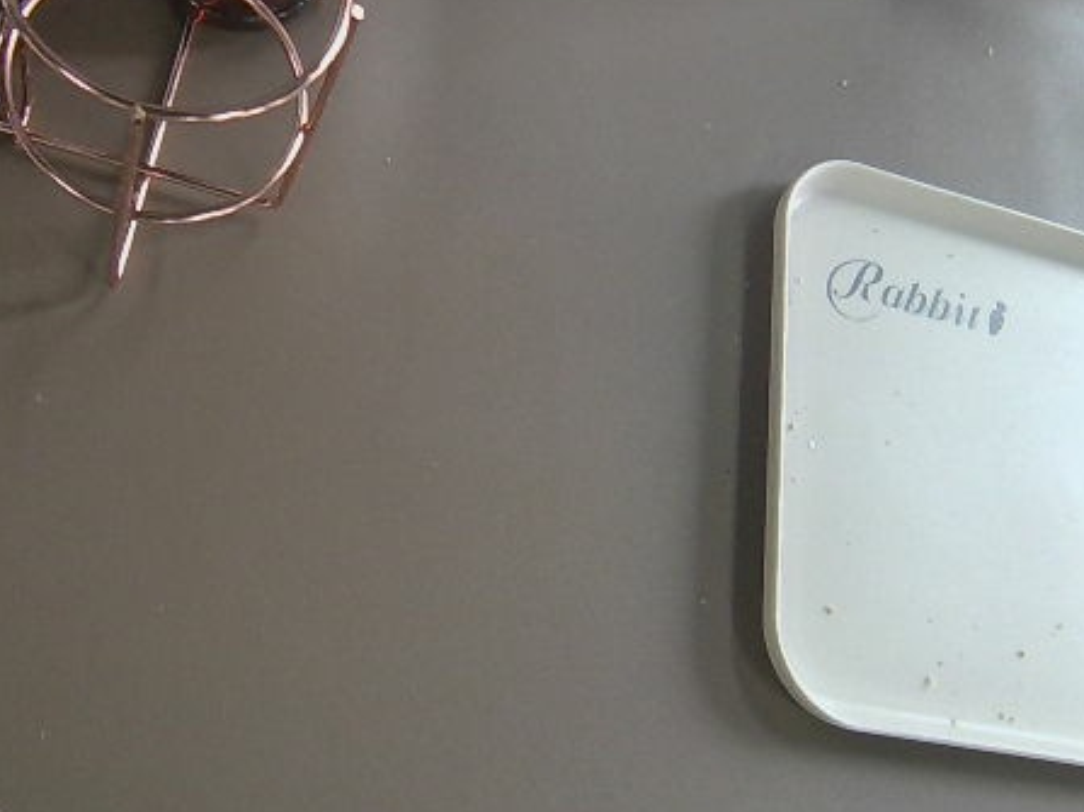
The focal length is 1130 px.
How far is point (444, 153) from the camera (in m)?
0.415
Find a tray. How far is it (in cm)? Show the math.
Location: (973, 454)
Opposite edges: (968, 744), (984, 204)
Apparent size = √((984 − 968)² + (744 − 204)²) = 540 px
True size ≈ 22.0 cm
Depth = focal length × true size ÷ apparent size = 1130 × 22.0 ÷ 540 = 46.0 cm
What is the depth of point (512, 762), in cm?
36.0
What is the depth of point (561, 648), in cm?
37.5
